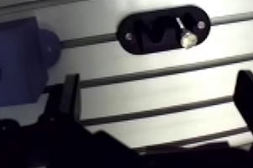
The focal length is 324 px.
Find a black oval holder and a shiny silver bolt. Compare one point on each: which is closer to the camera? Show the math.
Black oval holder: pixel (145, 35), depth: about 34.3 cm
Shiny silver bolt: pixel (185, 35), depth: about 30.5 cm
Comparison: 30.5 < 34.3
Closer: shiny silver bolt
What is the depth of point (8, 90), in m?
0.302
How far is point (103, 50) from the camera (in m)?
0.364
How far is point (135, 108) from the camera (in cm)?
37.9
